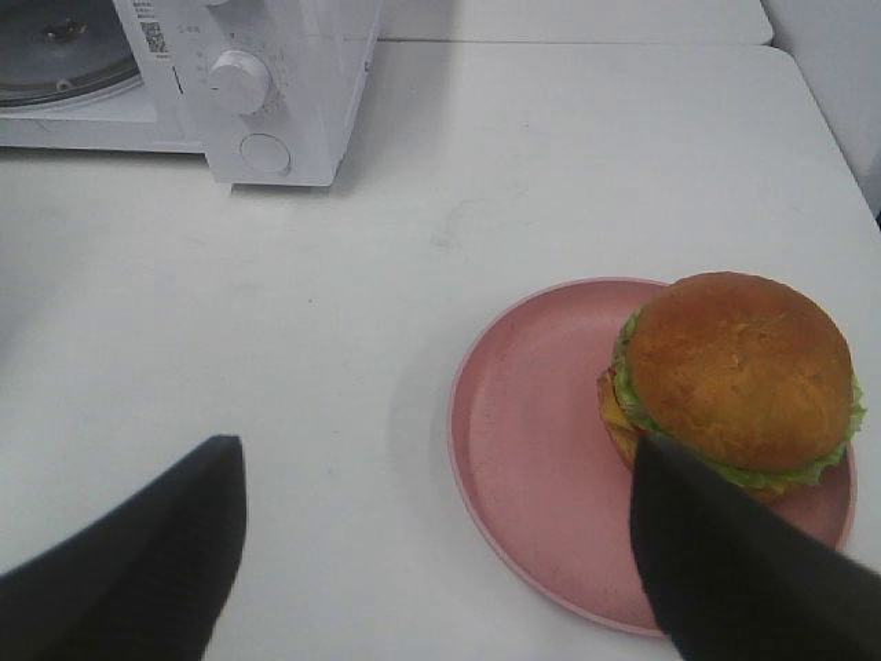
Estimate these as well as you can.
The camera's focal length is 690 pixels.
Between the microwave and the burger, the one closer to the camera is the burger.
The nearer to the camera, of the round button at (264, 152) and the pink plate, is the pink plate.
